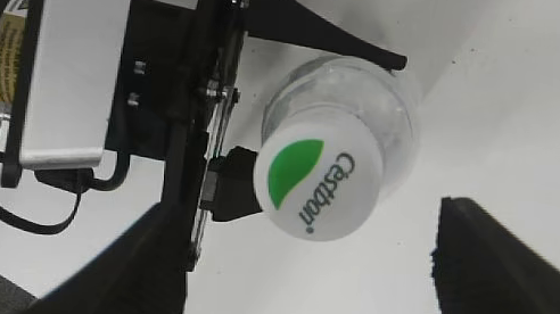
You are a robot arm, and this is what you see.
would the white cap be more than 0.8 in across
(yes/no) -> yes
